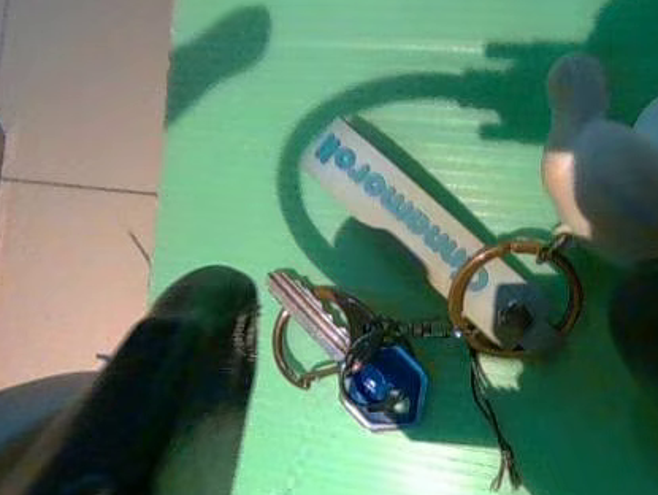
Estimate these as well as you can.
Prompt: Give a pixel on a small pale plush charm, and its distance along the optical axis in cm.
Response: (649, 173), 10.5 cm

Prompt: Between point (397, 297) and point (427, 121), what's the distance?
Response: roughly 3.9 cm

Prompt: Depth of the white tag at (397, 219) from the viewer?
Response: roughly 13.3 cm

